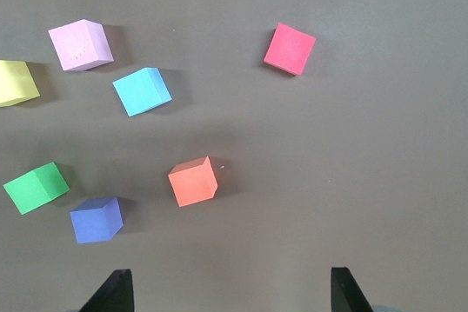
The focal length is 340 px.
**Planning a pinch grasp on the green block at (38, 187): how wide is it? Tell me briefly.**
Best guess: 59 mm.

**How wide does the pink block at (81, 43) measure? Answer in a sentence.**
I'd say 76 mm.

